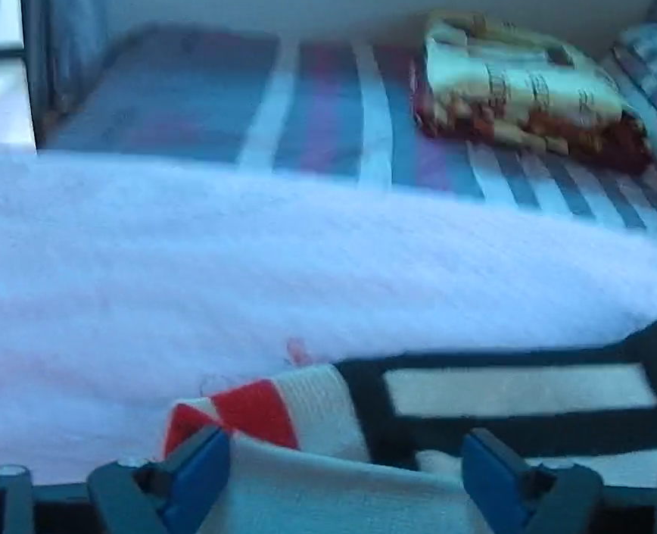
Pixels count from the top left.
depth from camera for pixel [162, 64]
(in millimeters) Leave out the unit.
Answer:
1268
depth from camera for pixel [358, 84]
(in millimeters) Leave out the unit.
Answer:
1258
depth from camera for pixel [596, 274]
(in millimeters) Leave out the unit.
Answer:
257
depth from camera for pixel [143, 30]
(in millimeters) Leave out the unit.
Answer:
1468
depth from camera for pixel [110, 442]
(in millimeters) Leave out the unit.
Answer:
156
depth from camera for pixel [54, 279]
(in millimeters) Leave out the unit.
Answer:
213
